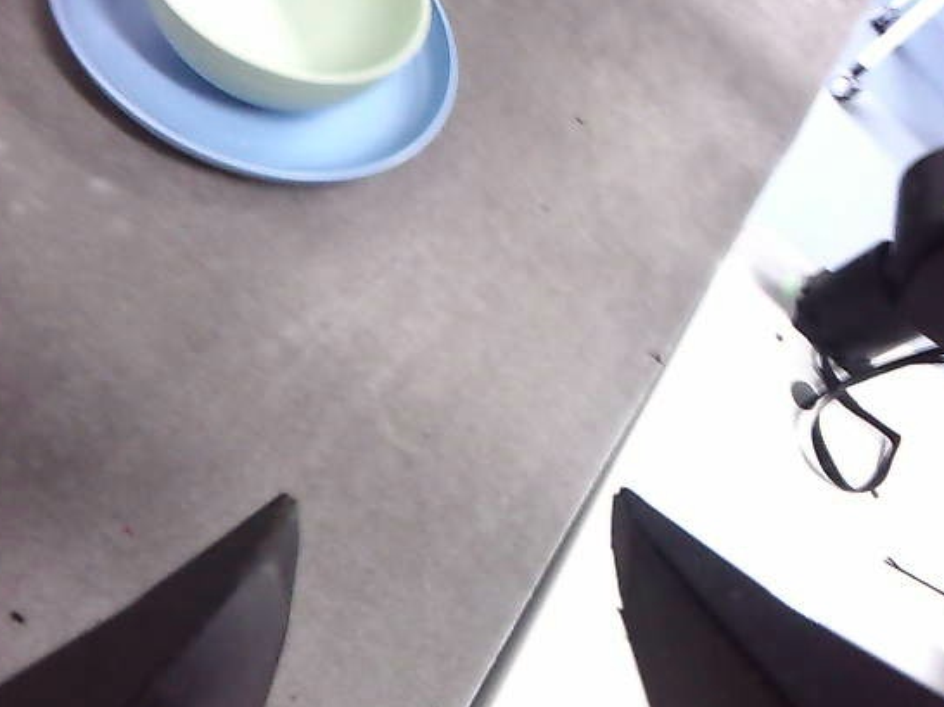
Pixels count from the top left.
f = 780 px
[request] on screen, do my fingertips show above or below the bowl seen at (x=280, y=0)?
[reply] below
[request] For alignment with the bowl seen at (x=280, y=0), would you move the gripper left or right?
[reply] left
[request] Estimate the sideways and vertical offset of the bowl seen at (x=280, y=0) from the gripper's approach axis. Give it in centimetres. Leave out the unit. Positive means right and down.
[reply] (-9.6, -8.7)
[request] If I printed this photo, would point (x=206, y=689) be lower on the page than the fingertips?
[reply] yes
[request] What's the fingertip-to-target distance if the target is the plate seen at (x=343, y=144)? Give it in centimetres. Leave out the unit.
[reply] 30.7
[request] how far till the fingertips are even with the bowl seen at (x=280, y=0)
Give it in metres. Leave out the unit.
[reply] 0.352
